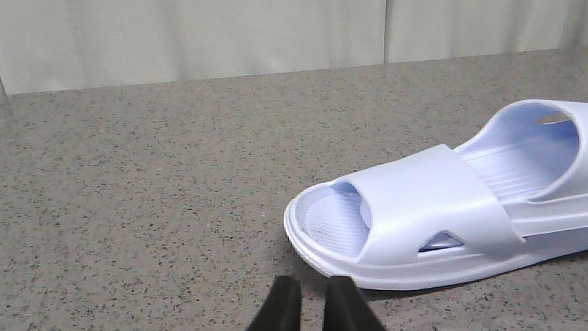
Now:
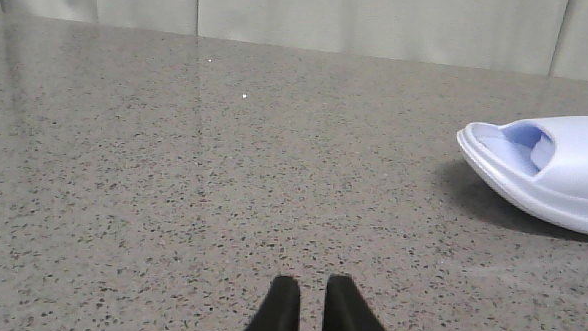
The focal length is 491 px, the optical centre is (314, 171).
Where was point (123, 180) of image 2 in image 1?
out of view
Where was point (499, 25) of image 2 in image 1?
[327, 24]
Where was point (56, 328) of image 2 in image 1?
out of view
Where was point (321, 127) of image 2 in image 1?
[156, 208]
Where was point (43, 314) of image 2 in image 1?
out of view
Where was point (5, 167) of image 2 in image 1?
out of view
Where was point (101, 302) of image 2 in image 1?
out of view
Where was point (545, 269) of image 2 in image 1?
out of view
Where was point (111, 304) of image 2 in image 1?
out of view
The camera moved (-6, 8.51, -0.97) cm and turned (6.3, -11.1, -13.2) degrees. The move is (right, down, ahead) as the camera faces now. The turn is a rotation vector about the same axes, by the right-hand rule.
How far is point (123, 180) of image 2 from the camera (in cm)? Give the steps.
In image 1: out of view, so can't triangulate
Estimated depth ≈ 29.2 cm
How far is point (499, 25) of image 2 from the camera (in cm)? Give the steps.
In image 1: (327, 24)
Lens distortion: small
Without the rotation = (327, 24) rotated by (-6.3, 11.1, 13.2) degrees = (449, 95)
Disparity in y = 95 - 25 = 70 px
Pixels from centre = 95 - 171 = -76 px
Depth = (focal length × move down - pixels from centre × move ahead) / disparity = (491 × 8.51 - (-76) × (-0.97)) / 70 = (4178.41 - 73.72) / 70 = 4104.69 / 70 = 58.6 cm
